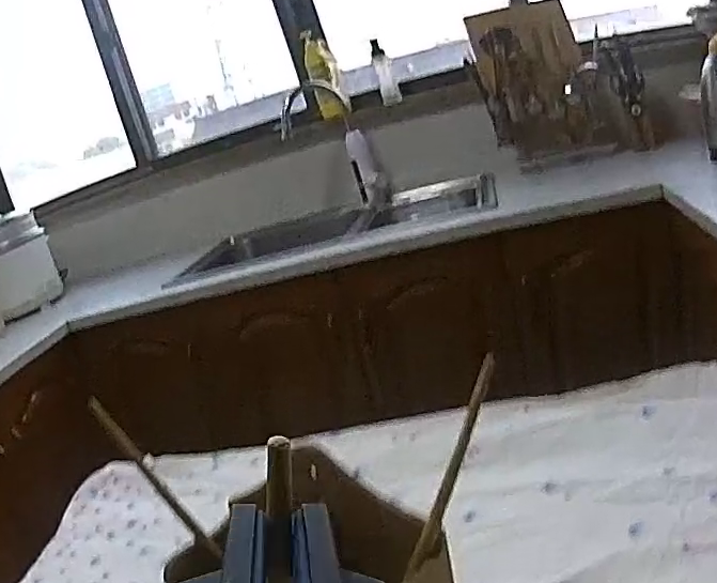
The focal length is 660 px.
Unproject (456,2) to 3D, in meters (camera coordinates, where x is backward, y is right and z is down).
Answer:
(-1.850, 0.316, -0.872)

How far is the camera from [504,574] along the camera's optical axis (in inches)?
17.48

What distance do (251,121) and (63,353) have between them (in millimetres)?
946

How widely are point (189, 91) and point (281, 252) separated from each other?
86.2 centimetres

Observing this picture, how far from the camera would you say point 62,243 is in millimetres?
2145

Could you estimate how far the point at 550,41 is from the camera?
1550 millimetres

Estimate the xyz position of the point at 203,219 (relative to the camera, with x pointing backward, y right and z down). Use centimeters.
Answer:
(-202.5, -48.2, -22.9)

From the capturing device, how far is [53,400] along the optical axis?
1.443m

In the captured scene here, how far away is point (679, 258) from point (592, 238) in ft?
0.611

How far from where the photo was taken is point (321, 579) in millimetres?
95

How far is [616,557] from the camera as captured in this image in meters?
0.425

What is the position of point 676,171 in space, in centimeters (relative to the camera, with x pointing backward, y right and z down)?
(-126.3, 67.6, -26.1)

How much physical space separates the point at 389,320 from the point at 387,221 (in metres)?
0.286

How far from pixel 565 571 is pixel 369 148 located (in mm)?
1447

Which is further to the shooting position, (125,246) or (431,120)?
(125,246)

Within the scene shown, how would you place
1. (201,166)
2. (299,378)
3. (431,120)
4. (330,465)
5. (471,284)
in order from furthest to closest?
(201,166) → (431,120) → (299,378) → (471,284) → (330,465)

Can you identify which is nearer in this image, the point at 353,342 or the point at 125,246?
the point at 353,342

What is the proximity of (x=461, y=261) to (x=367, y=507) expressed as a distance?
3.469ft

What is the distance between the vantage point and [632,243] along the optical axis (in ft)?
4.198

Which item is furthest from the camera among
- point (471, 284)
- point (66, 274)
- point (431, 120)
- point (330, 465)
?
point (66, 274)

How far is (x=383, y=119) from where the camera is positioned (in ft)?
6.025

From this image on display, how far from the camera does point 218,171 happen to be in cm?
197.6

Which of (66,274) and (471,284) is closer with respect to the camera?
(471,284)
